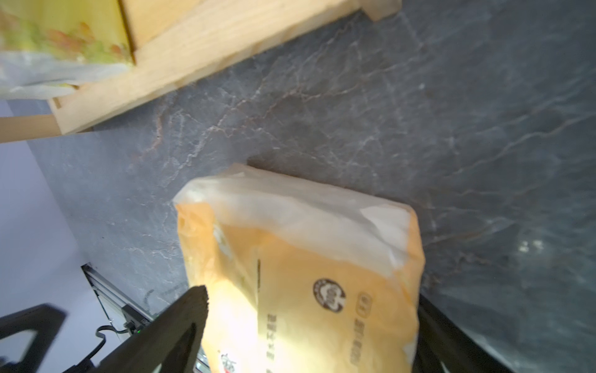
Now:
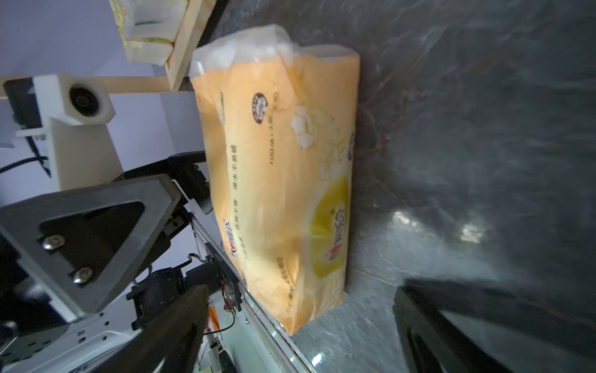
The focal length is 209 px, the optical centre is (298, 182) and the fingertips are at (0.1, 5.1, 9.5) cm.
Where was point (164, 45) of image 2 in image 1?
[60, 87]
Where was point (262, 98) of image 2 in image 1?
[335, 285]
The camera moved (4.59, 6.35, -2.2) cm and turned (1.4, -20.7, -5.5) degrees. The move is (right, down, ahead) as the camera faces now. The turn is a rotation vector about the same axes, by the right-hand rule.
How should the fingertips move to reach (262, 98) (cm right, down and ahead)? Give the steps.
Same point in image 1: (335, 285)
Lens distortion: small
Corrected for the turn = (335, 285) rotated by (-1.4, 20.7, 5.5) degrees = (411, 314)
Shift in y = 314 - 98 = 216 px
Pixels from centre = 314 - 182 = 132 px
Depth = (focal length · move down - pixels from centre · move ahead) / shift = (209 · 6.35 - 132 · (-2.2)) / 216 = (1327.15 - (-290.4)) / 216 = 1617.55 / 216 = 7.5 cm
Right of the camera ≈ -1.3 cm
Down from the camera ≈ -2.8 cm
From the fingertips = (right, down, depth) - fingertips = (-1.3, -2.8, 7.5) - (0.1, 5.1, 9.5) = (-1.4, -7.9, -2.0) cm
Is that point where the fingertips would close? no
